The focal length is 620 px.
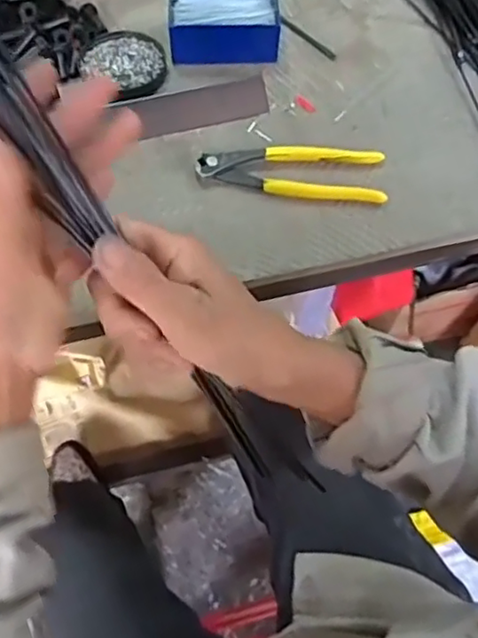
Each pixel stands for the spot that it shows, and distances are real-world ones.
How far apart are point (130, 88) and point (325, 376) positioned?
0.398 meters

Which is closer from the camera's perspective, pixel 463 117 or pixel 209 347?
pixel 209 347

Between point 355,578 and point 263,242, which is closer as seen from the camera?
point 263,242

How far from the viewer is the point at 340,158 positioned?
54.7cm

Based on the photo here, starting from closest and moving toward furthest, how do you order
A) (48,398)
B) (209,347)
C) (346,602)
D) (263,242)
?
1. (209,347)
2. (263,242)
3. (346,602)
4. (48,398)

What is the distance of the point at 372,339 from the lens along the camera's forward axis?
0.359 m

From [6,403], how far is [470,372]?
0.252 m

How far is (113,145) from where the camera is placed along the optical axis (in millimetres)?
320

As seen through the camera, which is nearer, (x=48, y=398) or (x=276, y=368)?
(x=276, y=368)

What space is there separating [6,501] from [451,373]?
0.246 m

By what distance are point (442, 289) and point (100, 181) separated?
0.951 m

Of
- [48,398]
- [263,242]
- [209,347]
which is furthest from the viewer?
[48,398]

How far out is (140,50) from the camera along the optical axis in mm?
604

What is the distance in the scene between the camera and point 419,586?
0.573m

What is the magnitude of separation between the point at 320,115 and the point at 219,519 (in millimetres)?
851

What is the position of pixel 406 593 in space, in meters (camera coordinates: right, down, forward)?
(0.147, 0.237, 0.571)

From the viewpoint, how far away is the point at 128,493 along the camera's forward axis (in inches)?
48.18

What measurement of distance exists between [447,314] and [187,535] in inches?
26.22

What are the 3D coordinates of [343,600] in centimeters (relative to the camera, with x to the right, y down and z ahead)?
(9.2, 24.5, 57.6)

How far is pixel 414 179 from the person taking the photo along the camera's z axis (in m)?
0.546

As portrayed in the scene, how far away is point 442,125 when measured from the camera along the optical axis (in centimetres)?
58.3

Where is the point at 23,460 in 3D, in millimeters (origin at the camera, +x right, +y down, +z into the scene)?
(-98, 64, 292)

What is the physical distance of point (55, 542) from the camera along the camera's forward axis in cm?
60.4
